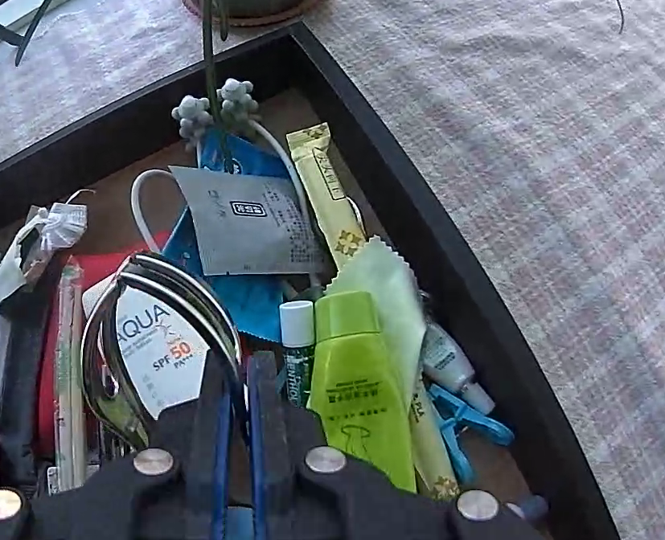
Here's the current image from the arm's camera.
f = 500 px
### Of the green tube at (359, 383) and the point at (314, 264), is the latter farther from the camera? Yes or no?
Yes.

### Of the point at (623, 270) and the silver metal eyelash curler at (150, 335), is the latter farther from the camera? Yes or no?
No.

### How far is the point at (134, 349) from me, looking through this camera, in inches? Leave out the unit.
7.4

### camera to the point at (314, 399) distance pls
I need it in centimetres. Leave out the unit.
20.9

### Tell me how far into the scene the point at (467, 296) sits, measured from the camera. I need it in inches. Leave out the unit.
8.6

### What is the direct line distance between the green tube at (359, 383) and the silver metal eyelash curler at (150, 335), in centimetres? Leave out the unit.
8.9

